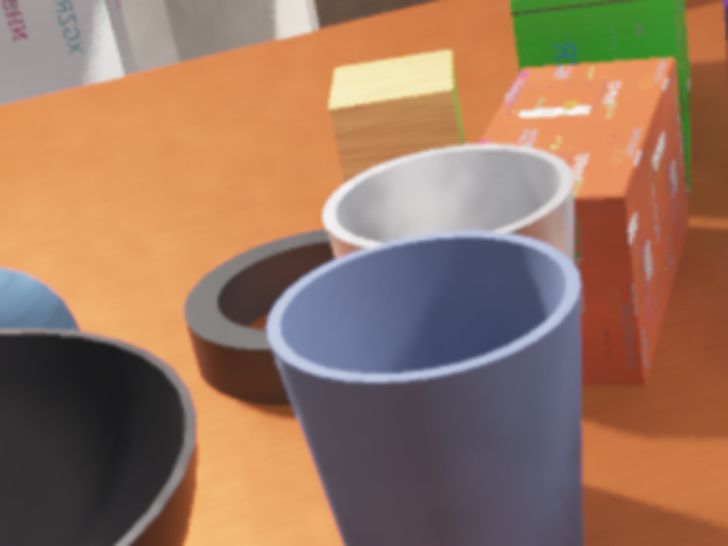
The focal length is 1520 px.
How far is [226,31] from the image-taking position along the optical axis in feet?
5.045

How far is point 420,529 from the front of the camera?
348mm

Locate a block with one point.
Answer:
[395,109]

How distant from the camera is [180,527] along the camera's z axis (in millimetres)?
395

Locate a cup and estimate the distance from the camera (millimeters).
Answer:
(451, 463), 337 millimeters

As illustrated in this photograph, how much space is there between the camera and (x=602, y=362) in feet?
1.723

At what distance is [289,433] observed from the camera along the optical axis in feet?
1.771

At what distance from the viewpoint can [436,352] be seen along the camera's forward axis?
40.0 centimetres
